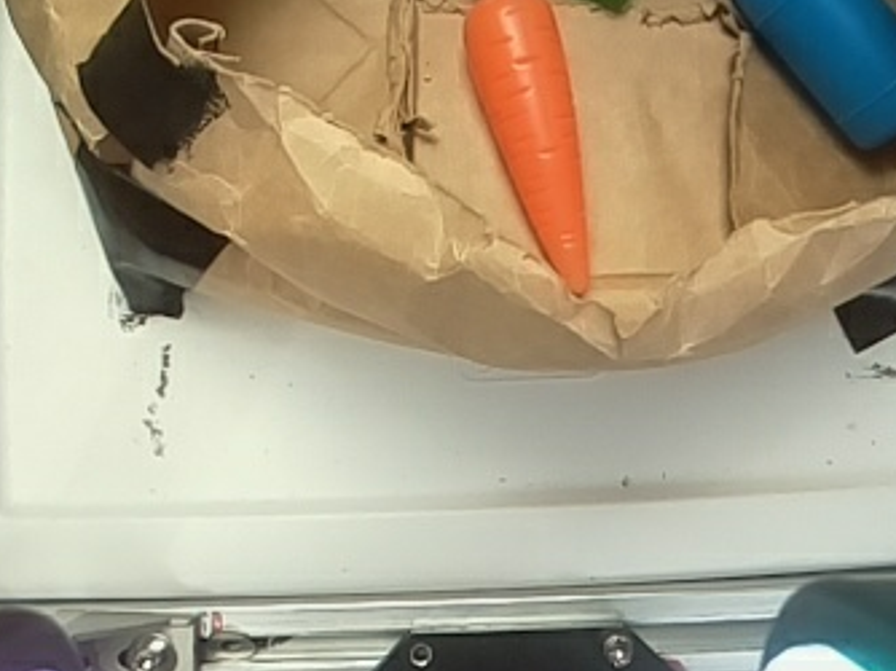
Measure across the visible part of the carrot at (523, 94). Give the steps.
True span ≈ 2.9 cm
Endpoints: (478, 106), (569, 84)
Span in pixels = √((569 − 478)² + (106 − 84)²) = 94 px
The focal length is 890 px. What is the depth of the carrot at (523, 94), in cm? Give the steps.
Depth = focal length × true span ÷ span in pixels = 890 × 2.9 ÷ 94 = 27.5 cm
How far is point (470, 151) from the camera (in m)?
0.29
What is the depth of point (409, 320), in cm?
18.5
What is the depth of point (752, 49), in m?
0.29
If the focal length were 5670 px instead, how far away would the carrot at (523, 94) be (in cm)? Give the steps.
Depth = focal length × true span ÷ span in pixels = 5670 × 2.9 ÷ 94 = 174.9 cm
